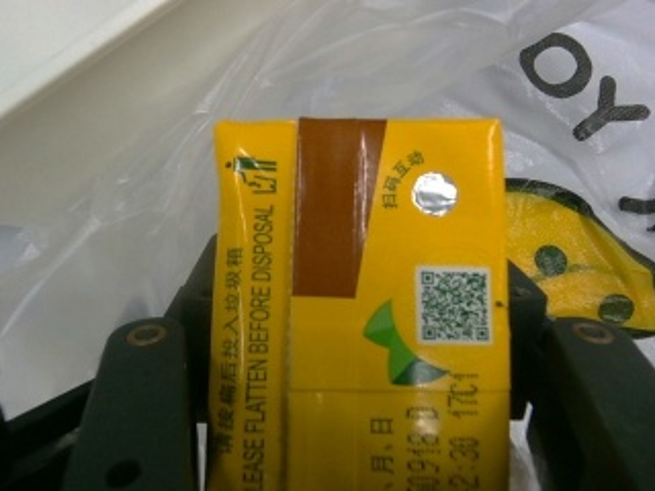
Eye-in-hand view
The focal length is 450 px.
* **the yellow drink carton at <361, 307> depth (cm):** 7.3
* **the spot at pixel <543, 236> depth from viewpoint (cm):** 17.0
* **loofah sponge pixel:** loofah sponge not found
